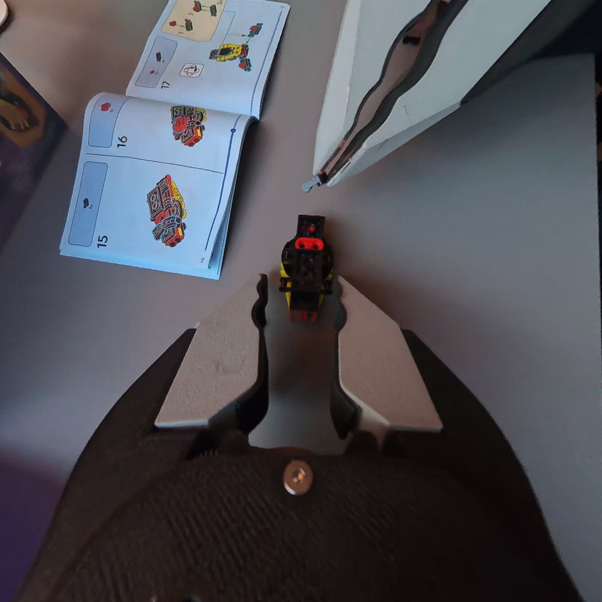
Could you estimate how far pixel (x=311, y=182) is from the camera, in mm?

Depth: 131 millimeters.

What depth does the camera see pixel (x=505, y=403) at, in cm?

The camera is 14.2 centimeters from pixel (x=505, y=403).

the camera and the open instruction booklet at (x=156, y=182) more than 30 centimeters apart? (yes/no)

no

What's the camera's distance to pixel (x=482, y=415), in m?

Close to 0.065 meters.

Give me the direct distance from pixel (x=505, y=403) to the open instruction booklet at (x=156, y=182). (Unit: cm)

It's about 24.6 centimeters.

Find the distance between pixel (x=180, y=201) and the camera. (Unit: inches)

Pixel (x=180, y=201) sits about 6.2 inches away.

